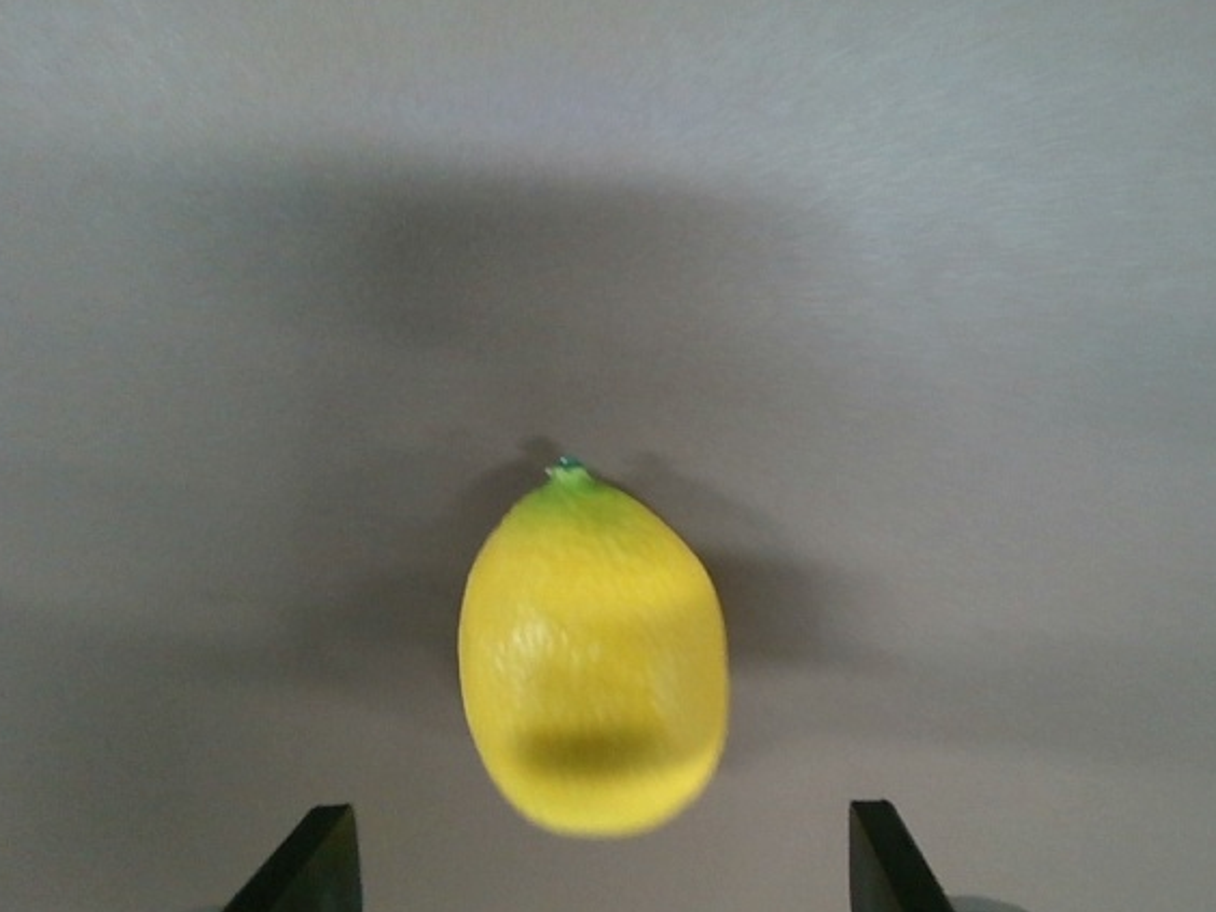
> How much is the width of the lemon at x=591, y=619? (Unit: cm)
about 6.8cm
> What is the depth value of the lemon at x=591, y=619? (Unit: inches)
about 7.8in
